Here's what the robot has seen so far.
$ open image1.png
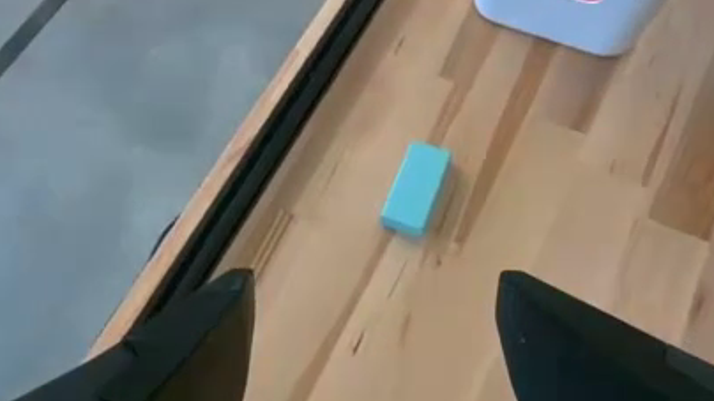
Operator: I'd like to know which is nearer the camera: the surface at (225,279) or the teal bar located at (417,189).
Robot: The surface at (225,279)
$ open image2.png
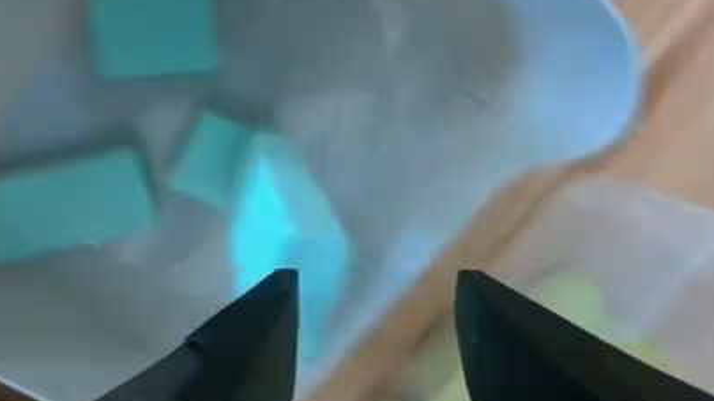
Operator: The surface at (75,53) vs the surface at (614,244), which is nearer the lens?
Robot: The surface at (75,53)
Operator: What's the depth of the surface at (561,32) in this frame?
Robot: 6.4 in
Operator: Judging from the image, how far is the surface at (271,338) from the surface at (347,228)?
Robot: 6.1 in
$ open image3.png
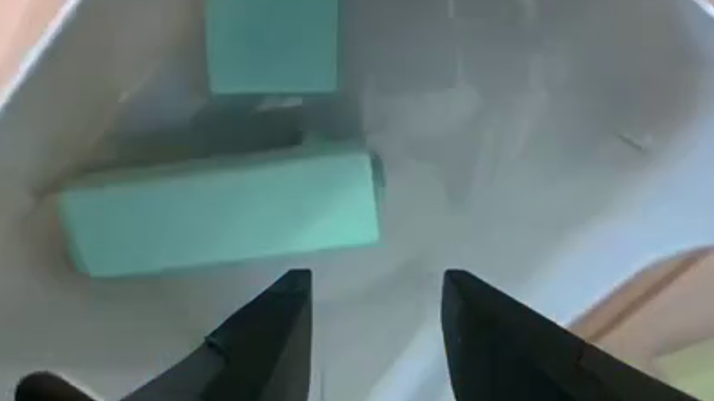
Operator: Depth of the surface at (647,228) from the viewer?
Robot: 6.1 in
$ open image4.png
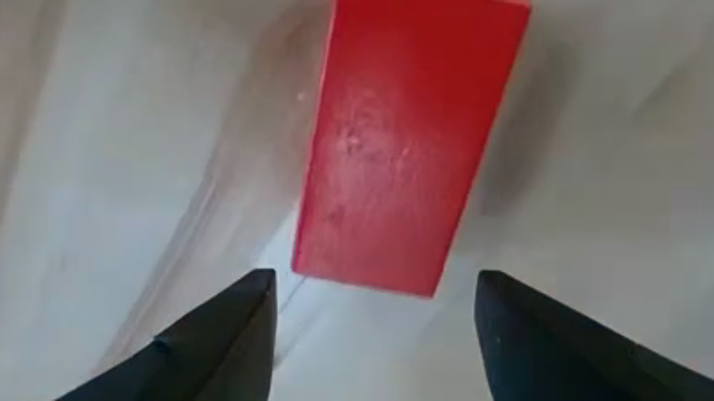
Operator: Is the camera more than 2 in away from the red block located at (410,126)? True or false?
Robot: True
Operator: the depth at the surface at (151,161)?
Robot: 4.7 in
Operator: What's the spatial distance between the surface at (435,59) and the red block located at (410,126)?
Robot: 0.5 in
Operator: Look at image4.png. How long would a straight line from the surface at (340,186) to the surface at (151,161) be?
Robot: 1.8 in
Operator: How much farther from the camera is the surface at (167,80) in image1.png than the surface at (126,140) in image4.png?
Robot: 56.9 in
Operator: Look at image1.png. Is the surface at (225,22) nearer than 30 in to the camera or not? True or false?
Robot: False
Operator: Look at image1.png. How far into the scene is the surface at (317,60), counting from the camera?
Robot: 17.1 in
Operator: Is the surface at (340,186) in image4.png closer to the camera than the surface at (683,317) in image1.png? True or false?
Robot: True
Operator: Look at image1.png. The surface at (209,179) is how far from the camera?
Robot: 15.8 in
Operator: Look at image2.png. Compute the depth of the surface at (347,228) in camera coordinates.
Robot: 9.1 in
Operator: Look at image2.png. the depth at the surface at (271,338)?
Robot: 3.0 in
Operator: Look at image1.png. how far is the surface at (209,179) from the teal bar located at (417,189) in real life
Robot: 5.8 in
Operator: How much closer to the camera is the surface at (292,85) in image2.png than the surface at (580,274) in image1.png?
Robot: 6.0 in
